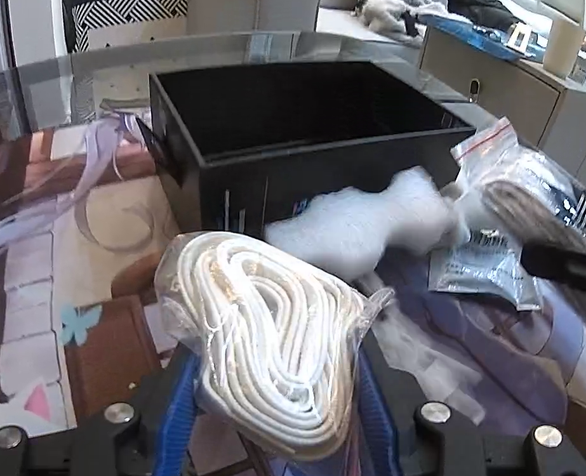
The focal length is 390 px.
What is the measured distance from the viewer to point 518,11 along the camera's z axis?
160.5cm

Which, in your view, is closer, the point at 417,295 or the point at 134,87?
the point at 417,295

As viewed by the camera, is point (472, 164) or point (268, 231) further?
point (268, 231)

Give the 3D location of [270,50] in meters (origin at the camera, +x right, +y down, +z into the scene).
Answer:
(-0.035, -0.307, 0.586)

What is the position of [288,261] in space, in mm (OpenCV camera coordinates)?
(-1, 8, 130)

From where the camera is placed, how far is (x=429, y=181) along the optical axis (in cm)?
21.9

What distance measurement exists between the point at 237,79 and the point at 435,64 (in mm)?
829

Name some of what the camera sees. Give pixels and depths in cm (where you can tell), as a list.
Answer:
- small printed packet (484, 273): 22.4 cm
- open black box (307, 139)

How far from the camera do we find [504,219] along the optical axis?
0.156 meters

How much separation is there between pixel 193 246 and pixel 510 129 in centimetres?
18.2

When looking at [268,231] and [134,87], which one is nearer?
[268,231]

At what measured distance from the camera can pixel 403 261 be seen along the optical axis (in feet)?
0.765

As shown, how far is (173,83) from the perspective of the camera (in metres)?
0.231

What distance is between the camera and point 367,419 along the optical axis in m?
0.093

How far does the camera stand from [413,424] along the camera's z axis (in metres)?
0.077

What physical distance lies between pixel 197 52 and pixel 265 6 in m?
0.444

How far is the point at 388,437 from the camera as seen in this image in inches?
2.92

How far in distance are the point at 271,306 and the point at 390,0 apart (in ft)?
4.360
